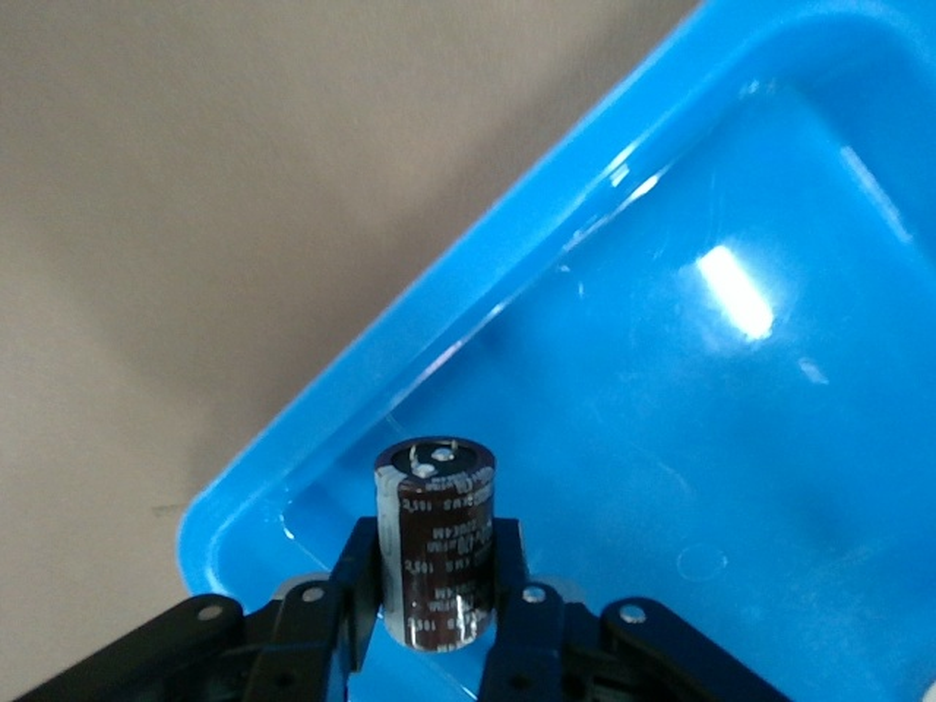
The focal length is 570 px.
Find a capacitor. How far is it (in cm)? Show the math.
Position in the image: (435, 541)
Edge pixels: (435, 436), (435, 651)
Apparent span = 651 - 436 = 215 px
Real span ≈ 5.2 cm
Distance from the camera = focal length * real span / apparent span = 570 * 5.2 / 215 = 13.8 cm
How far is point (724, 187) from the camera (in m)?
0.155
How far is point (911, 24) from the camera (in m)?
0.115
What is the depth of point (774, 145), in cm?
15.0
